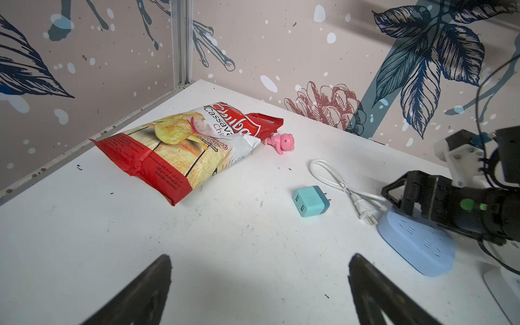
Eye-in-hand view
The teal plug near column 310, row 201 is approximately 5 cm in width.
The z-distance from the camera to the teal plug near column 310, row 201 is 29 cm.
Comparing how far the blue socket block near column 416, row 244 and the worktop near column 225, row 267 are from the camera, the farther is the blue socket block.
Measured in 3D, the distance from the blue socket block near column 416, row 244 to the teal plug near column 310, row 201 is 16 cm.
